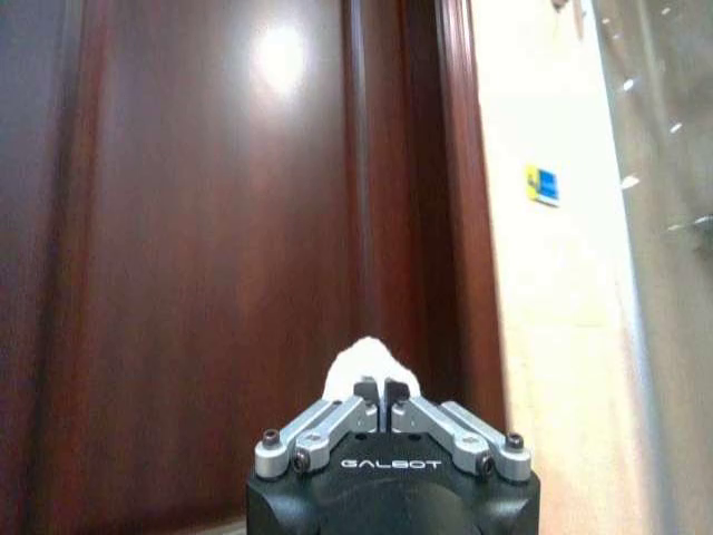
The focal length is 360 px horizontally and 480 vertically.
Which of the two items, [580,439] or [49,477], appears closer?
[49,477]

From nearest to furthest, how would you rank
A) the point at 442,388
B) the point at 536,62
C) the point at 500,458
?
the point at 500,458, the point at 442,388, the point at 536,62

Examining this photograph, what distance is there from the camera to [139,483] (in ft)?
1.429

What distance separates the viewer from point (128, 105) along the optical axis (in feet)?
1.601

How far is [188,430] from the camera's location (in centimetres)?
47.0

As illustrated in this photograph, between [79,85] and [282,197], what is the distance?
0.277 metres

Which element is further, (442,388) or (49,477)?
(442,388)

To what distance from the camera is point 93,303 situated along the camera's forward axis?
0.436 metres

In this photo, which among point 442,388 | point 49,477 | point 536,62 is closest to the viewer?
point 49,477

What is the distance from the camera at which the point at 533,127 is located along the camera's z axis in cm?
83.3

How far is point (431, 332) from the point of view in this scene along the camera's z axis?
0.662 meters

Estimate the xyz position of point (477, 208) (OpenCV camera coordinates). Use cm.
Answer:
(20.5, -8.3, 65.5)

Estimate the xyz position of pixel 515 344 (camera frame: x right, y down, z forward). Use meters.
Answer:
(0.287, 0.105, 0.687)

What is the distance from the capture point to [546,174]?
32.76 inches

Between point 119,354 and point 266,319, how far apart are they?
0.186 meters

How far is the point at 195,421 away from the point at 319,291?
8.93 inches

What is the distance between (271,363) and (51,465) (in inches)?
10.06

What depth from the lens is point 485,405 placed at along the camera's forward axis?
1.957 ft

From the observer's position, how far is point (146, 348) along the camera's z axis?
1.504 ft

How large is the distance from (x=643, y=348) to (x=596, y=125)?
45.4cm

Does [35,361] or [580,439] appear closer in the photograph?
[35,361]

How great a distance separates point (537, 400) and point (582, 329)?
0.214 meters

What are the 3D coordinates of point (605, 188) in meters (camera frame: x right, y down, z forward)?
(0.642, -0.162, 0.966)
